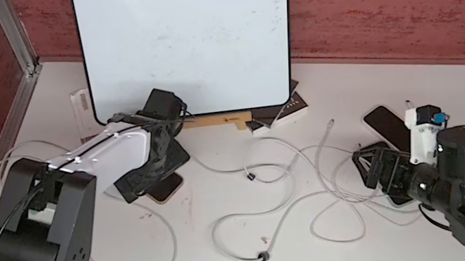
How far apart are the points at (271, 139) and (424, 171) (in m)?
0.394
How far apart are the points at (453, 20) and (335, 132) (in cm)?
39.8
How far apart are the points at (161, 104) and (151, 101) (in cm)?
1.9
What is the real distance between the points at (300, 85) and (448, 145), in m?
0.559
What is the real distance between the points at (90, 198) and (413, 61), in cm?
96.3
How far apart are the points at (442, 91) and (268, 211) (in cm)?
54.5
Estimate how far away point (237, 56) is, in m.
1.021
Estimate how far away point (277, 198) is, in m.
0.995
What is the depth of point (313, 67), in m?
1.258
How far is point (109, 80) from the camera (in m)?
1.003
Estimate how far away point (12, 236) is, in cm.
51.6
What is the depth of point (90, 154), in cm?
59.5
